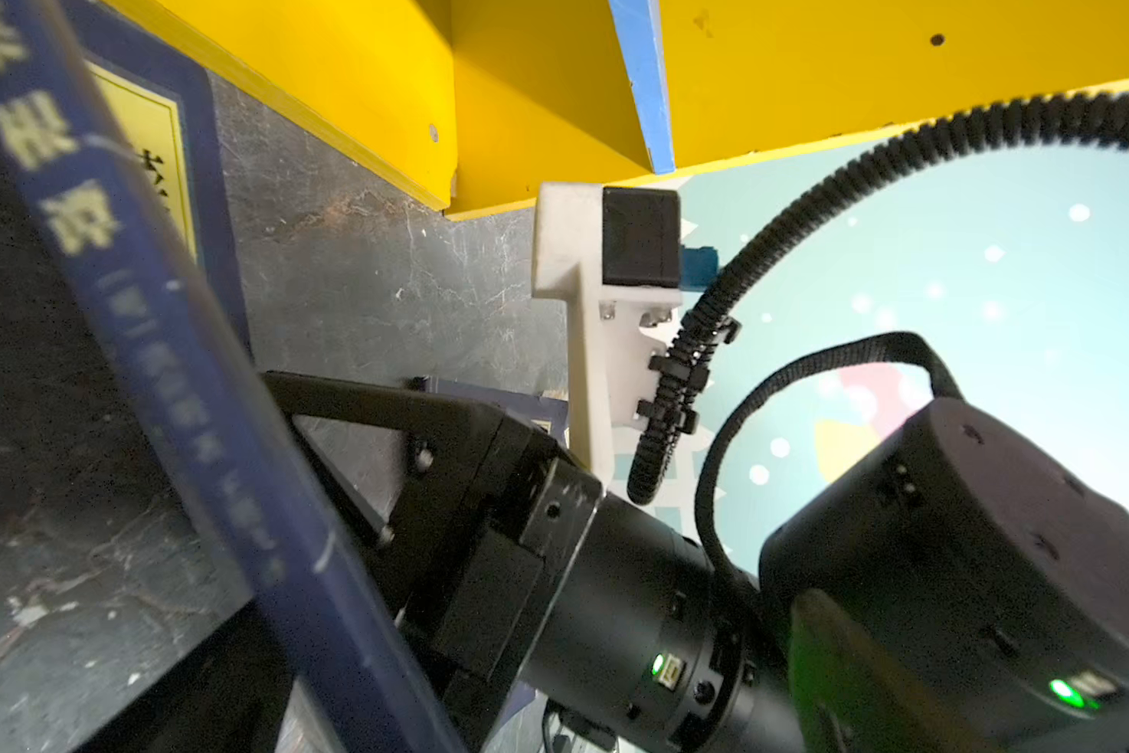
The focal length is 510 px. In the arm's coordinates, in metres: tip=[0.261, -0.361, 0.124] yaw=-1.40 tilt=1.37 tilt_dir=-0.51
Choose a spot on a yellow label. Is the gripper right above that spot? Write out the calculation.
Yellow label: at (145, 112)
Going straight down, the gripper lands at: (91, 612)
Offset right in the picture ≈ -0.026 m, after correcting for the viewing angle (in raw pixels, the point is right of the landing spot)
Offset up in the picture ≈ 0.122 m
Picture right, in the arm's axes = (cos(yaw), sin(yaw)) = (cos(-1.40), sin(-1.40)) = (0.170, -0.985)
Picture up, in the arm's axes = (-sin(yaw), cos(yaw)) = (0.985, 0.170)
Move = offset right × picture right + offset up × picture up = -0.026 × (0.170, -0.985) + 0.122 × (0.985, 0.170) = (0.116, 0.046) m
Goal = tip + move = (0.261, -0.361) + (0.116, 0.046) = (0.377, -0.315) m
Length of the move = √(0.116² + 0.046²) = 0.125 m
Lined up (within 0.02 m)? 0.125 ≥ 0.02, so no
